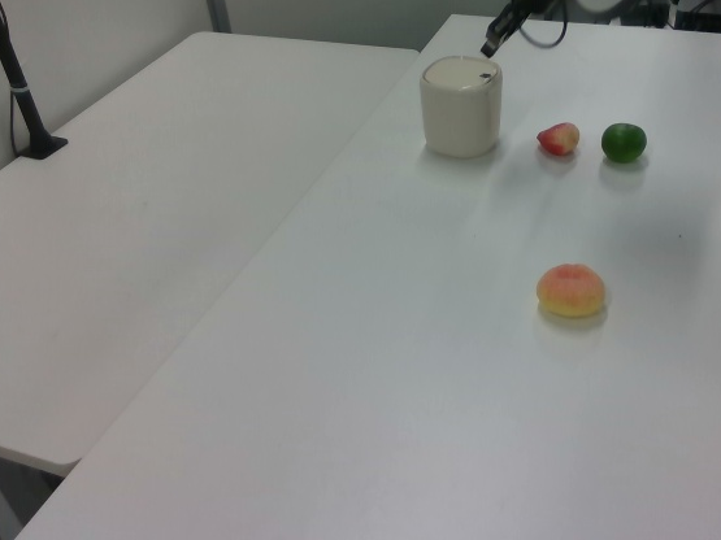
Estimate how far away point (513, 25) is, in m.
1.236
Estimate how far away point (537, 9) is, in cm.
119.1
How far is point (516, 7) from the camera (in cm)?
119.6
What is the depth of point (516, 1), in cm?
119.2
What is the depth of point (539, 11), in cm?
119.4
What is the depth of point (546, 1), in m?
1.180
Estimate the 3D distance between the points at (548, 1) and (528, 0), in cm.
3.1
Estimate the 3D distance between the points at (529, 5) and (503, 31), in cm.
5.4
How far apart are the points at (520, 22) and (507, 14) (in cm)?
3.0
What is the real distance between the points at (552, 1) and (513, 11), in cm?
5.9
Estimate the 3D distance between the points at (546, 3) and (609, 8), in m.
0.180
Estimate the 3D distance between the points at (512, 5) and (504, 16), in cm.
2.0
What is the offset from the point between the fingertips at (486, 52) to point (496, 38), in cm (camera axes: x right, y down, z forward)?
0.8, -0.3, -8.4
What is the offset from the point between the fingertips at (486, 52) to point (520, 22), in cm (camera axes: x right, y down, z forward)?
4.4, -2.7, -8.7
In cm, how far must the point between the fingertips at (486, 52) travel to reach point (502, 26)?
10.8
